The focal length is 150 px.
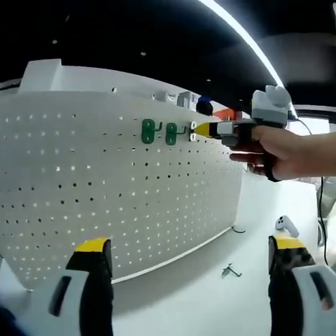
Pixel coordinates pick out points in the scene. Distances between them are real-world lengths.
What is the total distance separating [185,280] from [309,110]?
601.3cm

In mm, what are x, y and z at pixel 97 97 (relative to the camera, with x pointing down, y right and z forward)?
(-109, -114, 196)

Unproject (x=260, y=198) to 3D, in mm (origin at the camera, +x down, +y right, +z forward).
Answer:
(199, 594, 808)

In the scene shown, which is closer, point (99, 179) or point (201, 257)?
point (99, 179)

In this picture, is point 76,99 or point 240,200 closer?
point 76,99

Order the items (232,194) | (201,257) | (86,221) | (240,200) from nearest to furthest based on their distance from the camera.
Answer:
(86,221), (201,257), (232,194), (240,200)

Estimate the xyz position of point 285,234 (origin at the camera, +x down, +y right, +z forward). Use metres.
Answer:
(0.254, 0.435, 0.384)

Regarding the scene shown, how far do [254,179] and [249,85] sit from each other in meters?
2.877

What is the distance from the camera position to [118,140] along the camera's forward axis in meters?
0.230

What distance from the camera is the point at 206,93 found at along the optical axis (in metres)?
3.427

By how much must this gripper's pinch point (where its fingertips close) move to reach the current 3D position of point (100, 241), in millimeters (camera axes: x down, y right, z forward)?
(2, -68, -27)

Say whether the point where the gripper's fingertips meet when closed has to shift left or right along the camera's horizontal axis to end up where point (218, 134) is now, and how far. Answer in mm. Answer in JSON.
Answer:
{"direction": "right", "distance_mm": 73}

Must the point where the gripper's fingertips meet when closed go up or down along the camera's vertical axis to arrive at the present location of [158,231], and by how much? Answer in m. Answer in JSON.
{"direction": "down", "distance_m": 0.084}

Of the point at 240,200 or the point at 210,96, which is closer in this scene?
the point at 240,200

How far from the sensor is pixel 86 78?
202.1cm

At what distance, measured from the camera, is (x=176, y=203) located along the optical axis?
32.0 centimetres

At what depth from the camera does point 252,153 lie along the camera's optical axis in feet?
0.819

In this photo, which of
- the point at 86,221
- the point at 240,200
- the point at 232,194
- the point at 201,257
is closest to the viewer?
the point at 86,221

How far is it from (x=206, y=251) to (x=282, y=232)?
1.068 ft

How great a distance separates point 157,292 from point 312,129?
6057mm

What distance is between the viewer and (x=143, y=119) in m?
0.248

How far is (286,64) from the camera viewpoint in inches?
64.74

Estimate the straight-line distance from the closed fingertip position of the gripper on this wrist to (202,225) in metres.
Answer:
0.298

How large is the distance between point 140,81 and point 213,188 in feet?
9.587

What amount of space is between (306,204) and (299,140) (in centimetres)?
90.0

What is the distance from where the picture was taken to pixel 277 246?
67mm

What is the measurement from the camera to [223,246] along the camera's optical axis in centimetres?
39.2
